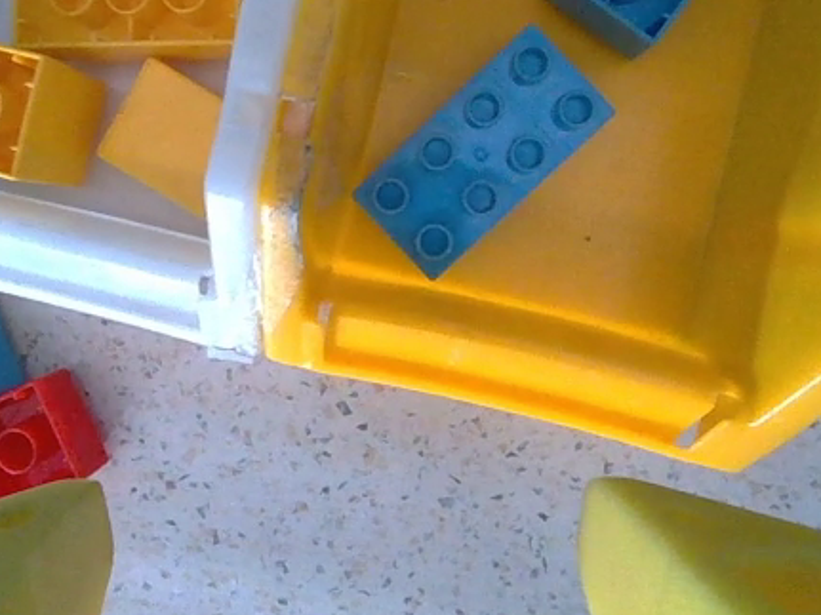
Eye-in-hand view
[request] Moving the center of a region of interest from the red lego at (x=35, y=436) over to the small blue plastic brick at (x=530, y=109), is the horizontal move to the left or right?
[reply] right
[request] If the camera wanted to lean toward the yellow bin at (x=724, y=265), which way would it lean, right or left?
[reply] right
[request] If you push the small blue plastic brick at (x=530, y=109) sideways from its right side, as seen from the camera, does it move away from the gripper or toward the gripper?
[reply] toward the gripper
[request] With x increasing rightward, is the step dx from the red lego at (x=35, y=436) to the image centre positive?
[reply] yes
[request] After spinning the image a full circle, would the yellow bin at (x=724, y=265) lie left or right of centre?
[reply] right
